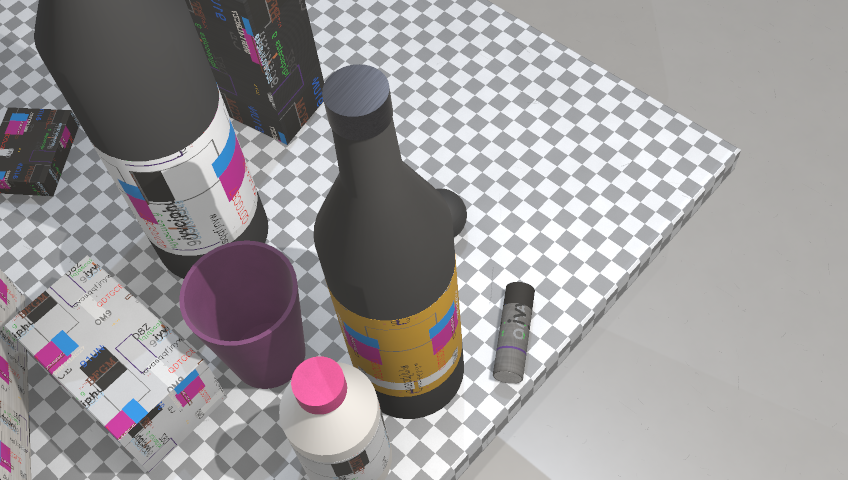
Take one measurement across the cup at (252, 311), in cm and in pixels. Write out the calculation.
Real size ≈ 7.1 cm
Edges: (213, 351), (294, 270)
Size in pixels = √((294 − 213)² + (351 − 270)²) = 115 px
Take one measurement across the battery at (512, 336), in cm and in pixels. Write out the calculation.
Real size ≈ 7.2 cm
Edges: (507, 382), (520, 282)
Size in pixels = √((520 − 507)² + (382 − 282)²) = 101 px
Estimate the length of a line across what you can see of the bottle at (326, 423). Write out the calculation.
Real size ≈ 5.7 cm
Edges: (286, 435), (380, 409)
Size in pixels = √((380 − 286)² + (435 − 409)²) = 98 px
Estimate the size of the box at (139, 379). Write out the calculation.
Real size ≈ 13.8 cm
Edges: (48, 288), (191, 431)
Size in pixels = √((191 − 48)² + (431 − 288)²) = 202 px
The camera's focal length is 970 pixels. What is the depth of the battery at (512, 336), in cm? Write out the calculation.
Depth = focal length × real size / size in pixels = 970 × 7.2 / 101 = 69.1 cm
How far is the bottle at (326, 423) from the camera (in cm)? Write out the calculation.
Depth = focal length × real size / size in pixels = 970 × 5.7 / 98 = 56.4 cm
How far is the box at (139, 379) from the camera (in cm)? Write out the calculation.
Depth = focal length × real size / size in pixels = 970 × 13.8 / 202 = 66.3 cm
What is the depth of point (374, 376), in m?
0.615
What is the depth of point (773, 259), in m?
1.681
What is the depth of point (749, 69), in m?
1.903
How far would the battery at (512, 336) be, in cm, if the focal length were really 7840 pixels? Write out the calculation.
Depth = focal length × real size / size in pixels = 7840 × 7.2 / 101 = 558.9 cm
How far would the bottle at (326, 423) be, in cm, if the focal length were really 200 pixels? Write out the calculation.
Depth = focal length × real size / size in pixels = 200 × 5.7 / 98 = 11.6 cm
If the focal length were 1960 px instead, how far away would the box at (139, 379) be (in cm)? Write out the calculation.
Depth = focal length × real size / size in pixels = 1960 × 13.8 / 202 = 133.9 cm
